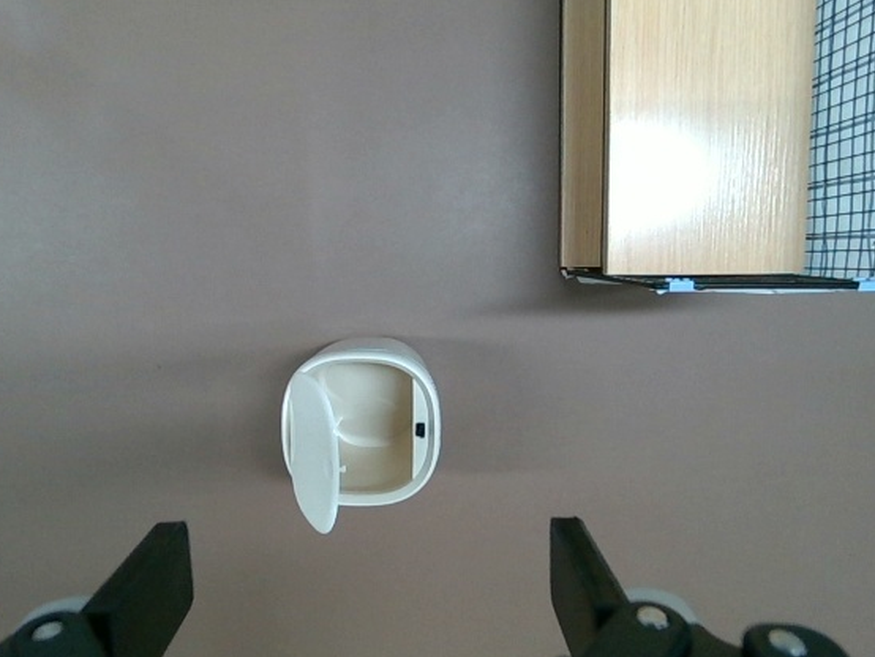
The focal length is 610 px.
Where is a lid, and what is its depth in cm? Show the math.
Pixel: (315, 461)
Edges: (314, 379), (314, 526)
Apparent span = 526 - 379 = 147 px
Real span ≈ 11.6 cm
Depth = focal length · real span / apparent span = 610 · 11.6 / 147 = 48.1 cm
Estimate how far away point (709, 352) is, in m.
0.639
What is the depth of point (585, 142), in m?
0.603
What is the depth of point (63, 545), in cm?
65.9
